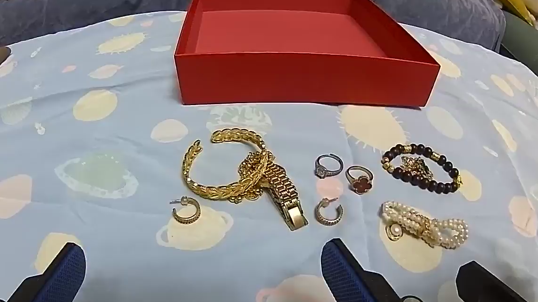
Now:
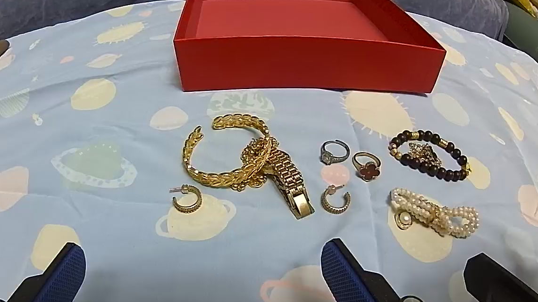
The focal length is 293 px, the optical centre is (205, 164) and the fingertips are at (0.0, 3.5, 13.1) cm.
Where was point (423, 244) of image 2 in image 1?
[413, 255]
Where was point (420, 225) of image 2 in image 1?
[411, 236]
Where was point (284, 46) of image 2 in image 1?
[280, 63]
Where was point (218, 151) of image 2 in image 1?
[217, 163]
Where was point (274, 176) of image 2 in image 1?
[270, 189]
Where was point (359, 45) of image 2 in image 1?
[355, 61]
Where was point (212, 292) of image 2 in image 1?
[210, 299]
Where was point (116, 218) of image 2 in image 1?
[119, 228]
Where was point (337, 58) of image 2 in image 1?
[332, 74]
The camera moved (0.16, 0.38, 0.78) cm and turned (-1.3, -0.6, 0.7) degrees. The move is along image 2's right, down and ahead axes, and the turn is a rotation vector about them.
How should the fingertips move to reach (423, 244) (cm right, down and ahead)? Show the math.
In image 1: (413, 255)
Lens distortion: too large to triangulate
Estimated depth: about 13.6 cm
Right of the camera: about 13.2 cm
Down from the camera: about 4.9 cm
Offset = (right, down, depth) - fingertips = (13.2, 4.9, 13.6) - (0.0, 3.5, 13.1) = (13.2, 1.4, 0.5) cm
Between the fingers? no
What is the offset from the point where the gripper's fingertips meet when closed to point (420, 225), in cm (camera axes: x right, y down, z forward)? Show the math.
In image 1: (411, 236)
Lens distortion: too large to triangulate
Estimated depth: about 14.4 cm
Right of the camera: about 13.5 cm
Down from the camera: about 3.8 cm
Offset = (right, down, depth) - fingertips = (13.5, 3.8, 14.4) - (0.0, 3.5, 13.1) = (13.5, 0.3, 1.3) cm
Between the fingers? no
